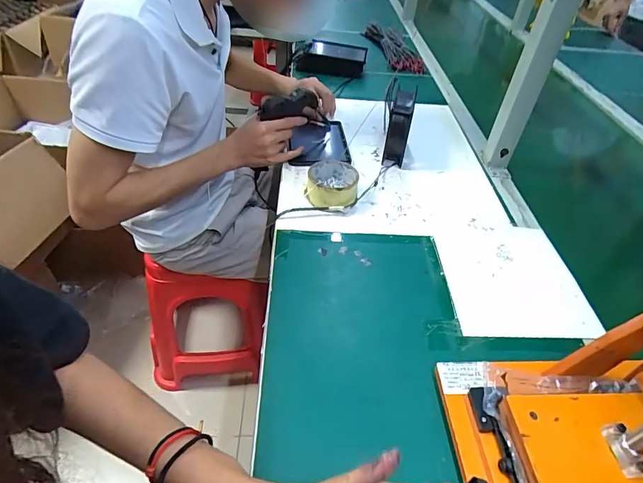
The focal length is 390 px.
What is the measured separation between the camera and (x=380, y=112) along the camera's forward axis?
0.91 meters

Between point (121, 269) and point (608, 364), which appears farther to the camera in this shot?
point (121, 269)

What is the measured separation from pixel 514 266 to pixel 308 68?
2.599 ft

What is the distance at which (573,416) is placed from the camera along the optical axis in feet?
1.18

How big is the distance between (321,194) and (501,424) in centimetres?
39.5

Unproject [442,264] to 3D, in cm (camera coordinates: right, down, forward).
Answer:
(18.2, 3.4, 58.8)

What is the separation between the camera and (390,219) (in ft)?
2.10

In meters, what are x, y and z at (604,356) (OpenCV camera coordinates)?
(0.283, 0.115, 0.388)

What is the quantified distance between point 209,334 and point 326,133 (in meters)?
0.87

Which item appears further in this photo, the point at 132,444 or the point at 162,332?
the point at 162,332

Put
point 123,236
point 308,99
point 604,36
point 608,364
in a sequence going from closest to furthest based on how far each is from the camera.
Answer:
point 608,364
point 308,99
point 123,236
point 604,36

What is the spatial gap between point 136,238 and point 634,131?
1.20 meters

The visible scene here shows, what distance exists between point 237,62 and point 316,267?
2.236 feet

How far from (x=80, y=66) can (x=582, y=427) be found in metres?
0.70

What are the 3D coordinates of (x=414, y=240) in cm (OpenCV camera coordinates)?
(14.5, -0.2, 60.8)

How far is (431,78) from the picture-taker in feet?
3.54

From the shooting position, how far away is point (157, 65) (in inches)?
21.38

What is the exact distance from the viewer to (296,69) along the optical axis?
1.12 metres

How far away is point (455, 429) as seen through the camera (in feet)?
1.28

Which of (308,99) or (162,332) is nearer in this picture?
(308,99)

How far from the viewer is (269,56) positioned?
8.214 feet

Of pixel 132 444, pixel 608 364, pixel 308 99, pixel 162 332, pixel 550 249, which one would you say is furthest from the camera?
pixel 162 332

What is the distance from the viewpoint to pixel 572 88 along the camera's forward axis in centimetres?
104.1
